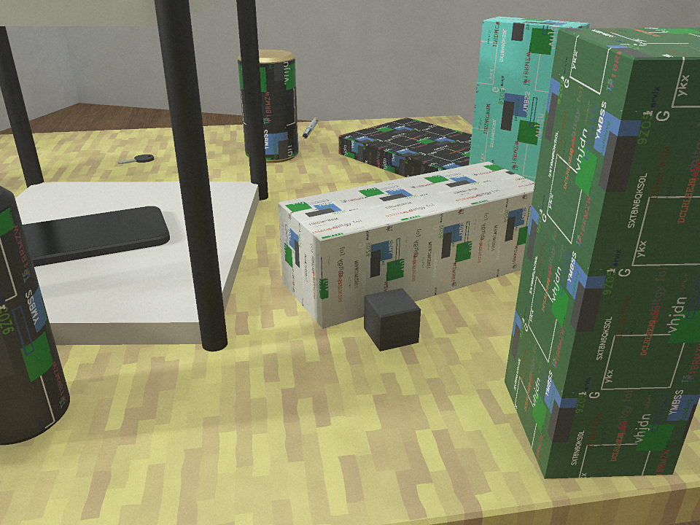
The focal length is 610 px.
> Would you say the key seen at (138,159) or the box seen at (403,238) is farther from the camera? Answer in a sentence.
The key sits farther back.
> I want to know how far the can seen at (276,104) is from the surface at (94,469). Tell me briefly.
Estimated: 0.485 metres.
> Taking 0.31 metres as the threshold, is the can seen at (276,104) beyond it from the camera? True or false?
true
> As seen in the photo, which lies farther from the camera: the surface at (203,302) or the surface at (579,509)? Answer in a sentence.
It would be the surface at (203,302).
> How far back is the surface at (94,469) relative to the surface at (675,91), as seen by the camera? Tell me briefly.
By about 0.097 metres.
